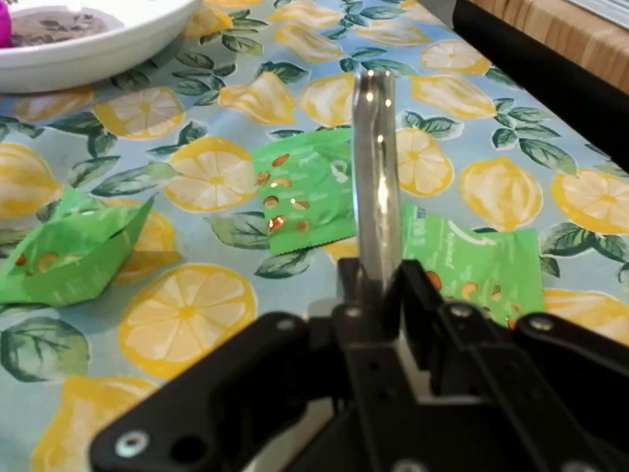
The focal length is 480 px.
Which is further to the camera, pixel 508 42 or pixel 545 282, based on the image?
pixel 508 42

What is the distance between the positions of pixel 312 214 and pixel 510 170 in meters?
0.175

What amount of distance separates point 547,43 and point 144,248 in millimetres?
428

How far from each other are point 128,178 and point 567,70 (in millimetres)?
418

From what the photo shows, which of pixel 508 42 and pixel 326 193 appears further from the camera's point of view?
pixel 508 42

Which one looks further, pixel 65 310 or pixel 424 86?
pixel 424 86

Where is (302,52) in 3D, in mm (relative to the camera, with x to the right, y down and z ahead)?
(-13, -192, 504)

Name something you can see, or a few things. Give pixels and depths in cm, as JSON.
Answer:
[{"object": "cloth", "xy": [202, 248], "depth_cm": 31.3}, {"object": "bench", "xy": [627, 59], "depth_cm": 42.0}, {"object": "shiny handle", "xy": [376, 176], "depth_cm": 16.4}, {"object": "white dish", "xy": [38, 73], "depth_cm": 36.1}]

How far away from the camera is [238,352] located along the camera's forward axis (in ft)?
0.354

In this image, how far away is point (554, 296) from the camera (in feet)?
1.007

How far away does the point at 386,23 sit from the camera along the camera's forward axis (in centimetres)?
57.2

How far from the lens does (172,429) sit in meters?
0.085

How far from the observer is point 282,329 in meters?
0.117

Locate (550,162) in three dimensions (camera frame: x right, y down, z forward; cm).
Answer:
(19.4, -6.0, 40.3)

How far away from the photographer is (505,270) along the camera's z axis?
300 mm

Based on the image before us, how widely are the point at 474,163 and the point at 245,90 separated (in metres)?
0.215

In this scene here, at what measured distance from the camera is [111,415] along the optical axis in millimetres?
234

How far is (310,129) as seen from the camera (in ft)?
1.364
